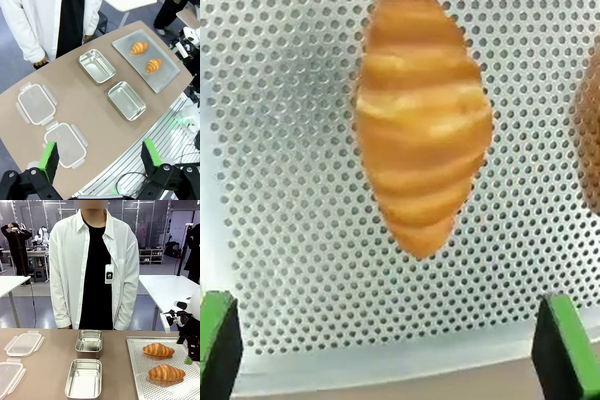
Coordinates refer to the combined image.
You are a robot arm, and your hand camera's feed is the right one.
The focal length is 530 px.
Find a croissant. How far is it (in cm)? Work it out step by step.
Position in the image: (424, 120)
Edges: (355, 134), (487, 96)
Size in the image = sqrt((487 - 355)^2 + (134 - 96)^2) = 137 px
Actual size: about 6.8 cm
Depth = focal length * actual size / size in the image = 530 * 6.8 / 137 = 26.3 cm
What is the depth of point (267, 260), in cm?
30.2
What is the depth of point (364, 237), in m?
0.307
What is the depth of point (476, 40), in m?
0.286
